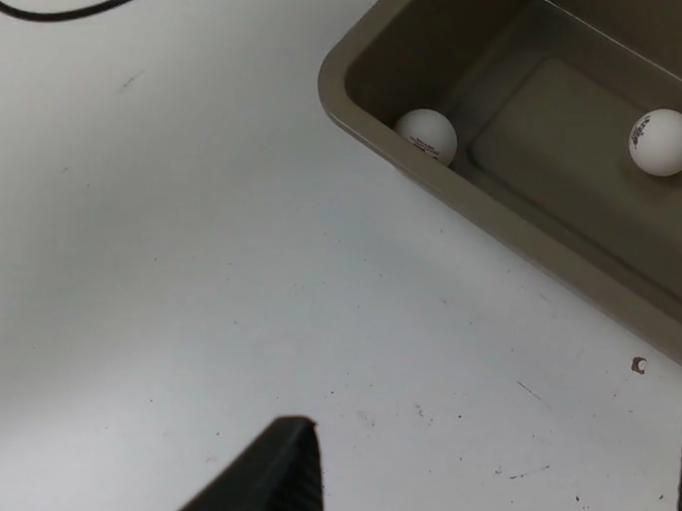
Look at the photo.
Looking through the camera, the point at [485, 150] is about 22.1 in away.
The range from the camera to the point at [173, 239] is 21.8 in.
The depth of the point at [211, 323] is 20.8 in.
